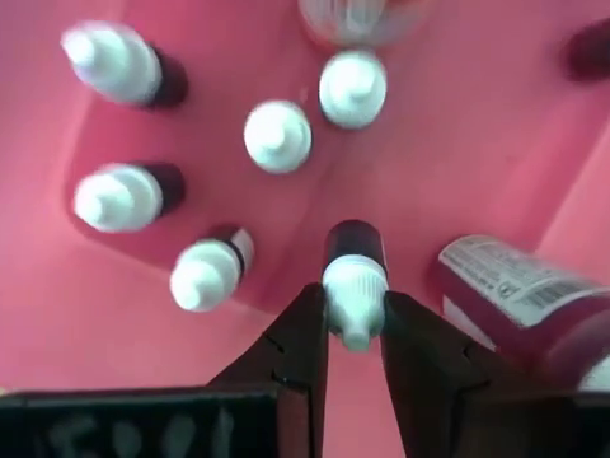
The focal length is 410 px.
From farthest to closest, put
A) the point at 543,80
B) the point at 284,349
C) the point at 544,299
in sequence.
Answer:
the point at 543,80 > the point at 544,299 > the point at 284,349

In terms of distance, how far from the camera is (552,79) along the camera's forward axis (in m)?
0.137

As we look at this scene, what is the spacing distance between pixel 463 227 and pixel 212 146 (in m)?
0.093

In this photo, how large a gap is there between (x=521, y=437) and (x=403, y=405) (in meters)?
0.041

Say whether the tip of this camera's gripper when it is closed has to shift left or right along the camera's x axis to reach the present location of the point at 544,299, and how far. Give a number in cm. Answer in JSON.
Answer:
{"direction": "right", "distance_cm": 4.0}

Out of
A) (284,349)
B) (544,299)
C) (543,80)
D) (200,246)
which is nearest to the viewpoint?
(284,349)

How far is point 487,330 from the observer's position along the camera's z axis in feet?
0.335

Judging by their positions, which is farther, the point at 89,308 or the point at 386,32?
the point at 89,308

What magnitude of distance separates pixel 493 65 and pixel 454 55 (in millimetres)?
14

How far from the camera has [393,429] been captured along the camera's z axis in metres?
0.165

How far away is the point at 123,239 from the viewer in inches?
5.90

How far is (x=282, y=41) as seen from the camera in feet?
0.445

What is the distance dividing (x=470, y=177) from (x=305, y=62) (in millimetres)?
70

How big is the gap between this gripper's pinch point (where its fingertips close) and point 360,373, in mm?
63

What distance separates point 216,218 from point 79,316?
0.065 m

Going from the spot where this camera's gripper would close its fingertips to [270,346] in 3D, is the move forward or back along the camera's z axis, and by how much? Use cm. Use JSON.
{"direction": "back", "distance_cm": 3.8}

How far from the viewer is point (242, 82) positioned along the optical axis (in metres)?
0.138

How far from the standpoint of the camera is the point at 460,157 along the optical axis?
0.468 ft

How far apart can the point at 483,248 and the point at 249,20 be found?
0.347 ft

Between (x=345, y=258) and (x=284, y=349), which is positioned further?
(x=345, y=258)

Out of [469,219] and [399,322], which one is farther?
[469,219]

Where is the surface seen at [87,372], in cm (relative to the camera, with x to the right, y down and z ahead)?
(-8.4, 5.6, 16.1)

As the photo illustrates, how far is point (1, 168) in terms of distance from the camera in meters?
0.145

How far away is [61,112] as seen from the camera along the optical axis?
141 mm

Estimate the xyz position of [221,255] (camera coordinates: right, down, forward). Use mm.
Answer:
(-23, 7, 113)

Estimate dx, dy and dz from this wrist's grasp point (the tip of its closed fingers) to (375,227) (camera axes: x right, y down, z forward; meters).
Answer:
(0.011, -0.021, 0.039)

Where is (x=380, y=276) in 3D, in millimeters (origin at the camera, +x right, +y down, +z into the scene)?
(19, 12, 104)
